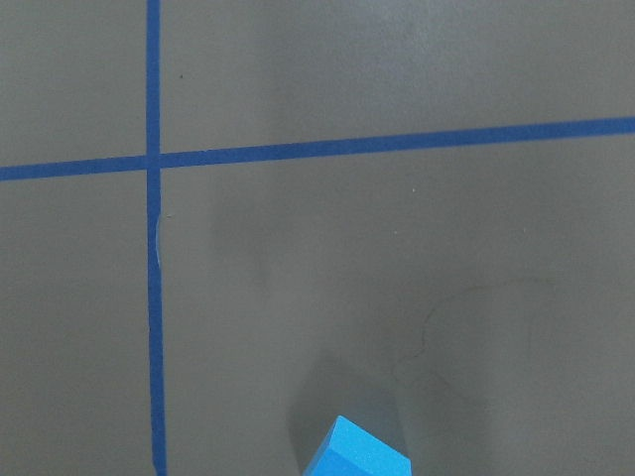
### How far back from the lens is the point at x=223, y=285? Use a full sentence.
The point at x=223, y=285 appears at a camera distance of 29.8 centimetres.

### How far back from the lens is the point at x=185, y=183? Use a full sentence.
The point at x=185, y=183 appears at a camera distance of 30.5 centimetres.

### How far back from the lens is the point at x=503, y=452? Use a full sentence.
The point at x=503, y=452 appears at a camera distance of 26.7 centimetres.

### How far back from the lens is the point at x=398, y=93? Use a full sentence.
The point at x=398, y=93 appears at a camera distance of 28.5 centimetres.

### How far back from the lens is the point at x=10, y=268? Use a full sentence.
The point at x=10, y=268 appears at a camera distance of 32.3 centimetres.

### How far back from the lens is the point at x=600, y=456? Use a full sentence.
The point at x=600, y=456 appears at a camera distance of 25.9 centimetres.

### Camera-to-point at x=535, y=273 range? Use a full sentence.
From the viewpoint of this photo, the point at x=535, y=273 is 26.8 centimetres away.

